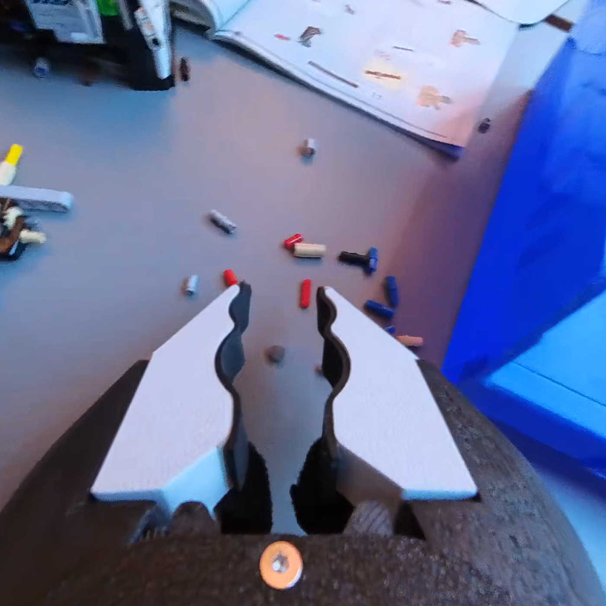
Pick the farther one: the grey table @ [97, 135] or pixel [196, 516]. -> the grey table @ [97, 135]
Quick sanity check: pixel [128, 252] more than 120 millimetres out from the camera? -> yes
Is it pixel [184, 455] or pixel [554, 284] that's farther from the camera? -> pixel [554, 284]
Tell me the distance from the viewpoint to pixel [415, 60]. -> 284 millimetres
